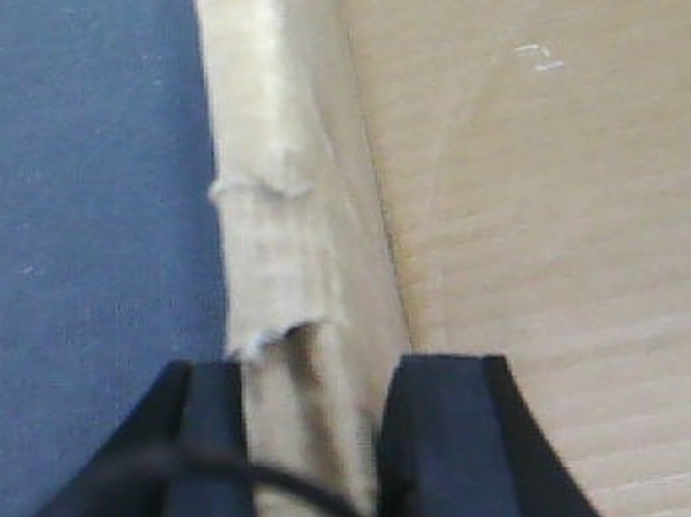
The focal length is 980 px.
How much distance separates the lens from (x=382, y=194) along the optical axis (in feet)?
0.984

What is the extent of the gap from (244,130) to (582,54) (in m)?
0.222

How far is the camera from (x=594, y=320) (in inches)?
11.09

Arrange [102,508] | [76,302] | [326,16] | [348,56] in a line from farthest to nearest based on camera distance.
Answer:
[76,302] → [348,56] → [326,16] → [102,508]

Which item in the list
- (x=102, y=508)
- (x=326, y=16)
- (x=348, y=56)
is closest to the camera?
(x=102, y=508)

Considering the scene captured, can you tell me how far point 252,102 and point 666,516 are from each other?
19.6cm

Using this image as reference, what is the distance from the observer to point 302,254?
0.346 feet

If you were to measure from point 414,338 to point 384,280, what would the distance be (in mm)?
52

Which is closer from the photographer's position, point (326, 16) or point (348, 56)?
point (326, 16)

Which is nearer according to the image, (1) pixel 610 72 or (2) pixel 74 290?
(1) pixel 610 72

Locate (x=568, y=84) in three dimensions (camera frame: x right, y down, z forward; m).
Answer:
(0.069, -0.054, 0.305)

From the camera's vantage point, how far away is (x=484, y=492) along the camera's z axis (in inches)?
3.35

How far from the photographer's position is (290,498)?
8.8 cm

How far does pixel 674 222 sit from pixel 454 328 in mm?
72

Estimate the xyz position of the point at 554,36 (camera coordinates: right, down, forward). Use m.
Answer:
(0.067, -0.070, 0.310)

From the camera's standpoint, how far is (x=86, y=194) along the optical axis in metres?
0.513

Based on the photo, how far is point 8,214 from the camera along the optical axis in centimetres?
51.9

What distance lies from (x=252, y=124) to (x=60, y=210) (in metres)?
0.427

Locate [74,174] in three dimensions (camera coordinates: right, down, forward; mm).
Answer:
(-144, -44, 521)

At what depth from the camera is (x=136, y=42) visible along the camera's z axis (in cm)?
53.0

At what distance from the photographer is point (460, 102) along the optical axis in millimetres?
307

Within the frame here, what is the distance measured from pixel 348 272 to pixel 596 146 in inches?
7.88

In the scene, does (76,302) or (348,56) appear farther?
(76,302)
